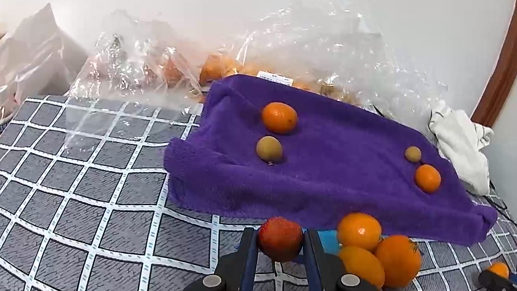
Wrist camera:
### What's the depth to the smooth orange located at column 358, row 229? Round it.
17 cm

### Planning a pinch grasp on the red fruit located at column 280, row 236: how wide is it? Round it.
2 cm

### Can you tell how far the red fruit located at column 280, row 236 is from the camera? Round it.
11 cm

